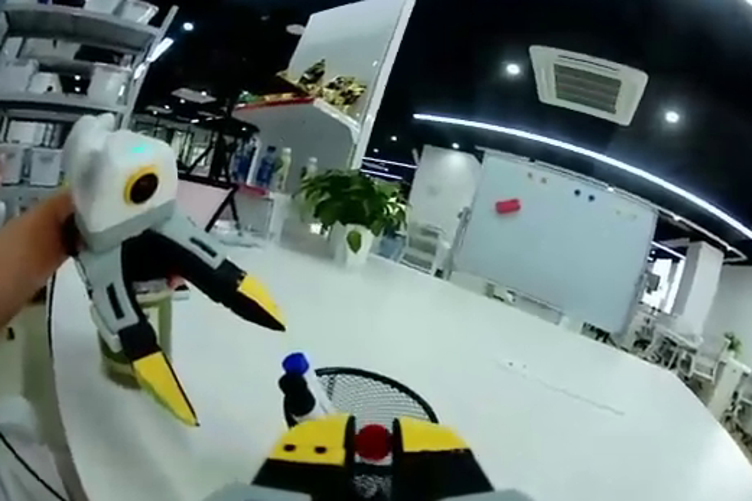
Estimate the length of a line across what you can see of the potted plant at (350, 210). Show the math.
True size: about 25.1 cm
Opposite edges: (326, 226), (392, 185)
Size in the image = sqrt((392 - 326)^2 + (226 - 185)^2) = 78 px
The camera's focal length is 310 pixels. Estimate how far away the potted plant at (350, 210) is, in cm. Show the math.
Distance = focal length * true size / size in the image = 310 * 25.1 / 78 = 99.8 cm
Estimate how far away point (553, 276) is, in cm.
118.7
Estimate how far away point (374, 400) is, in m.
0.190
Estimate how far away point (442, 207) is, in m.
5.063
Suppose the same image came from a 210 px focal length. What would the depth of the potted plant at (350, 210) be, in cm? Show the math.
Distance = focal length * true size / size in the image = 210 * 25.1 / 78 = 67.6 cm
